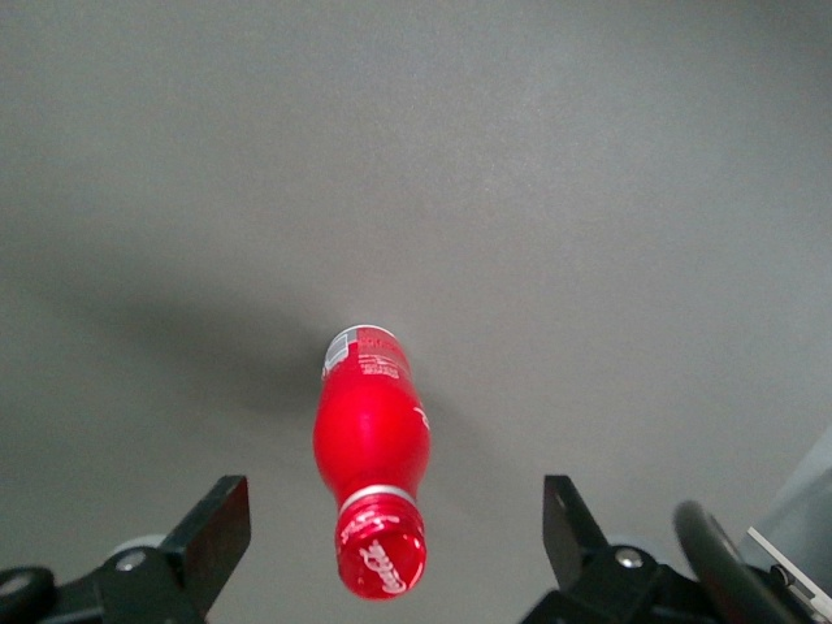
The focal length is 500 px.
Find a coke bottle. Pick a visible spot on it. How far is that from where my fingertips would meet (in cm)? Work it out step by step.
Where the fingertips would meet: at (390, 484), depth ≈ 15.5 cm
Coke bottle: at (371, 458), depth ≈ 17.3 cm
Ahead = object depth − fingertip depth = 17.3 − 15.5 = 1.8 cm
Right of the fingertips ≈ -0.8 cm
Down from the fingertips ≈ -0.3 cm
Distance = √(ahead² + right² + down²) = √(1.8² + (-0.8)² + (-0.3)²) = 2.0 cm
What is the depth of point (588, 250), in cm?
31.9
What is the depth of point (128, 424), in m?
0.298
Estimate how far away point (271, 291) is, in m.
0.294
